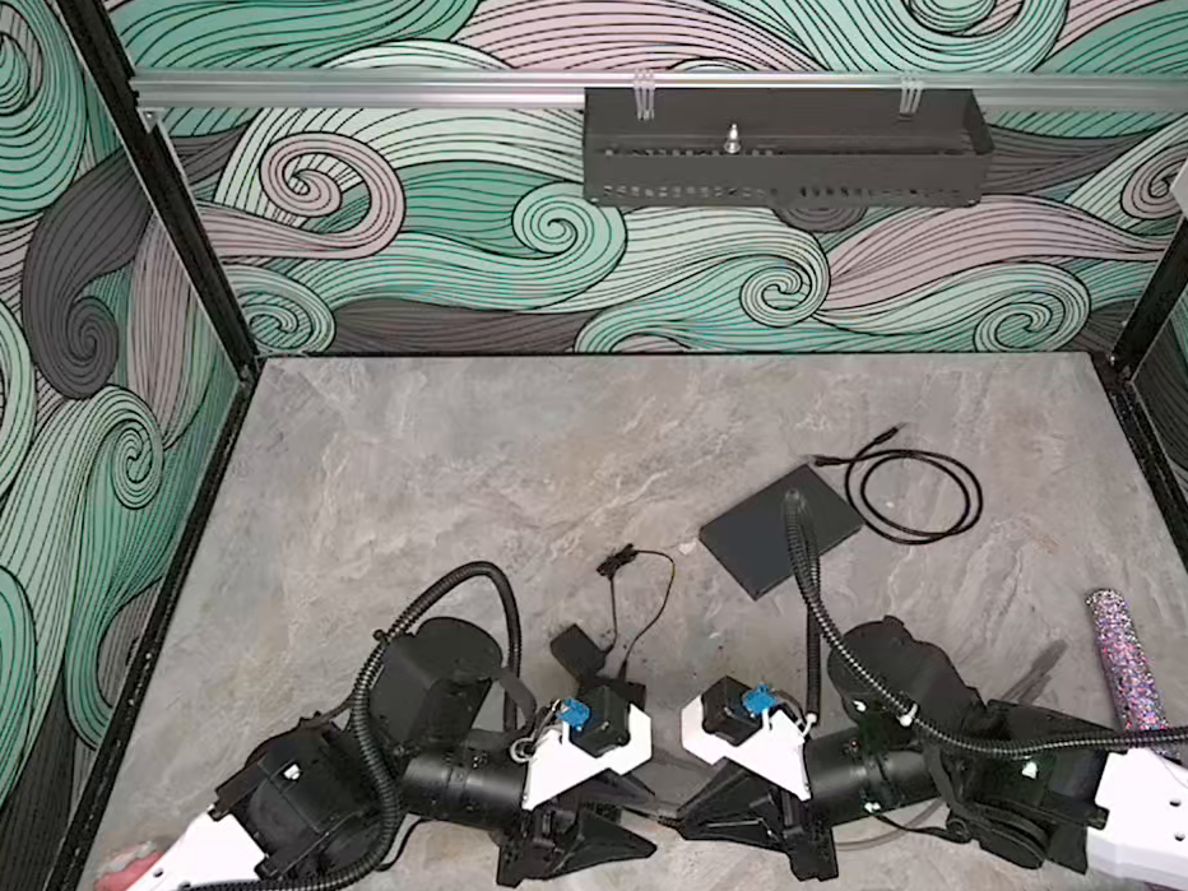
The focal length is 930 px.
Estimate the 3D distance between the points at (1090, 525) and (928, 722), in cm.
66.1
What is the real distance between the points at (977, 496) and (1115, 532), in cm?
15.9
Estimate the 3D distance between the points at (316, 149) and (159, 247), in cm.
22.0
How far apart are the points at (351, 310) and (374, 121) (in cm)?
28.1
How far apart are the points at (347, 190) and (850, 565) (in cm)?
73.2
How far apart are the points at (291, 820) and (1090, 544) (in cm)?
89.8
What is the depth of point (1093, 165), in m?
1.081
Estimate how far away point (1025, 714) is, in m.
0.568
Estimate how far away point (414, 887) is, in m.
0.819
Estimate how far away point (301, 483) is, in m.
1.113
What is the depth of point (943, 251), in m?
1.170
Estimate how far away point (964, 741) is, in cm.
53.1
